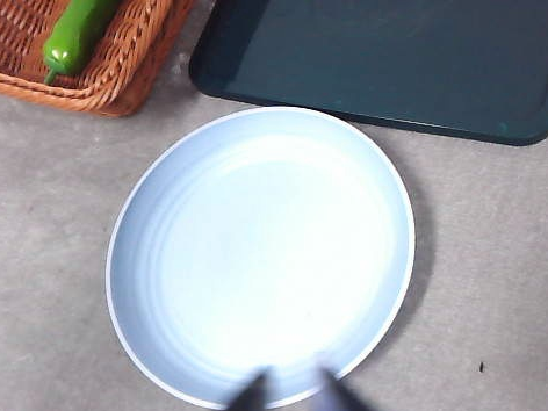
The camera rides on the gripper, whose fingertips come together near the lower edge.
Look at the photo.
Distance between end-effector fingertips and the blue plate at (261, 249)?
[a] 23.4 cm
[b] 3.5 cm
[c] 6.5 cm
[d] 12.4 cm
a

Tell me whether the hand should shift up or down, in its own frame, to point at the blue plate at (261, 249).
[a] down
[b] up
a

